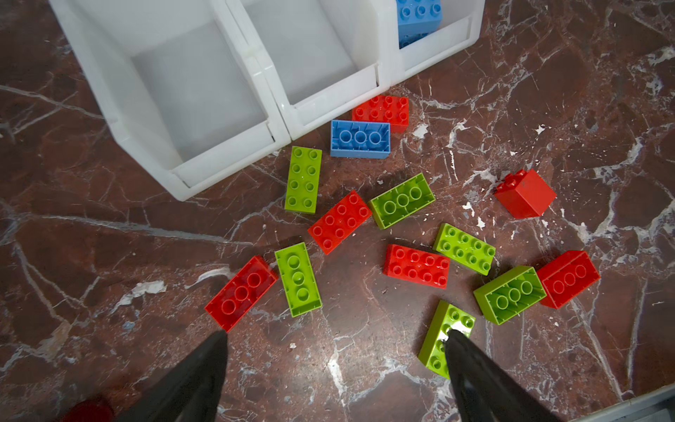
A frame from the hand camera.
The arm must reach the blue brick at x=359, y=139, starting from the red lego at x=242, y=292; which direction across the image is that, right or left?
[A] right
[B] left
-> [A]
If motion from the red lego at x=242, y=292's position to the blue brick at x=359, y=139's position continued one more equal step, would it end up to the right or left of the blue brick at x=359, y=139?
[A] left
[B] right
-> [B]
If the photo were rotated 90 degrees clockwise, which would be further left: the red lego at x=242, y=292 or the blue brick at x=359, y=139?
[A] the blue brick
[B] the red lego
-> [B]
